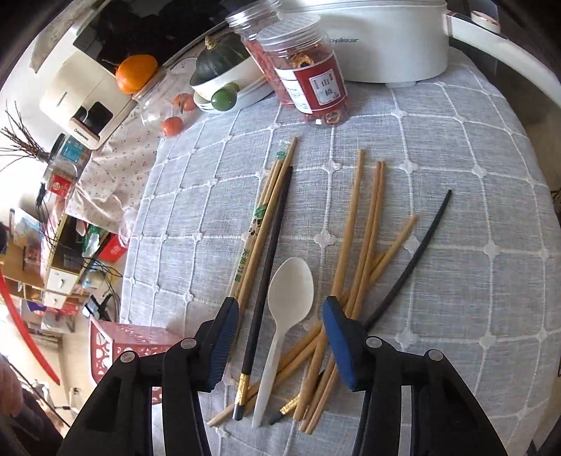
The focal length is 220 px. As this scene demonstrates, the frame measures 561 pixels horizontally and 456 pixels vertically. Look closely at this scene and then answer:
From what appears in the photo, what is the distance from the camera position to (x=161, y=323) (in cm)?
22.7

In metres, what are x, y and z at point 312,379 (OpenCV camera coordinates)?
(0.022, 0.097, 0.136)

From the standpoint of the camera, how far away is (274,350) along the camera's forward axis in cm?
15.4

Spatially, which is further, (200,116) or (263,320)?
(200,116)

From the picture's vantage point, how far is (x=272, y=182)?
0.202 m

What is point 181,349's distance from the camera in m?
0.070

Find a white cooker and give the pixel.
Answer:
(386, 39)

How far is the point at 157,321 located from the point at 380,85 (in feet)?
1.314

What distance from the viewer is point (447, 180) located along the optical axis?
0.445ft

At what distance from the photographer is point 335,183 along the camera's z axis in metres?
0.180

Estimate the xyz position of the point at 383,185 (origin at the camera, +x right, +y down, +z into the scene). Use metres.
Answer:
(0.083, -0.050, 0.159)

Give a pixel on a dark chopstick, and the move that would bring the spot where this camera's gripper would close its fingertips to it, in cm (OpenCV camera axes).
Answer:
(270, 267), offset (-1.1, -1.9, 5.4)

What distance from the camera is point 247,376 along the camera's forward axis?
156 mm

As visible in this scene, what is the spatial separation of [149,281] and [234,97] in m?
0.259

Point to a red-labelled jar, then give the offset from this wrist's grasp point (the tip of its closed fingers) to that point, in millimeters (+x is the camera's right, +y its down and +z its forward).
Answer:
(312,81), offset (25, -177, 13)

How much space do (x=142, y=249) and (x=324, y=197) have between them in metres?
0.272

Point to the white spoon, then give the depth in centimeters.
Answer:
[286, 316], 16.0 centimeters

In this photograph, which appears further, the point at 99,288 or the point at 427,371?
the point at 99,288

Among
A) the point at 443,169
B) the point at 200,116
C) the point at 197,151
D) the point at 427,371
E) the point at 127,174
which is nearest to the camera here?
the point at 427,371

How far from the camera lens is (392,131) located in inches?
6.60

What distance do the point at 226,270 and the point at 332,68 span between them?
0.211m
